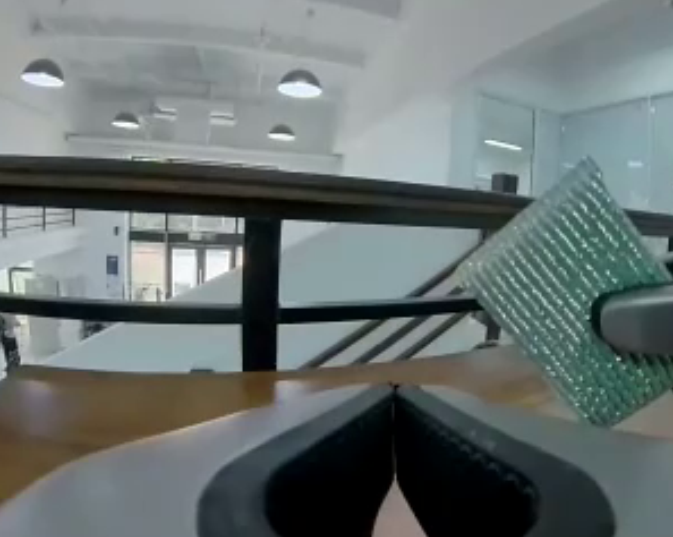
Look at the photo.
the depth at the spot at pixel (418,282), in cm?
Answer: 239.9cm
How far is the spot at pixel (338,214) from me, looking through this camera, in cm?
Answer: 56.6cm
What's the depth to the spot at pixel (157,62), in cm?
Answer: 476.8cm
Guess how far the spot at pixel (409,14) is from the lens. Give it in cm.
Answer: 358.4cm
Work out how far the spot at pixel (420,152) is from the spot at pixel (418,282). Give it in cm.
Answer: 209.1cm
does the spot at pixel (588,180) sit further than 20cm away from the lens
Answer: no
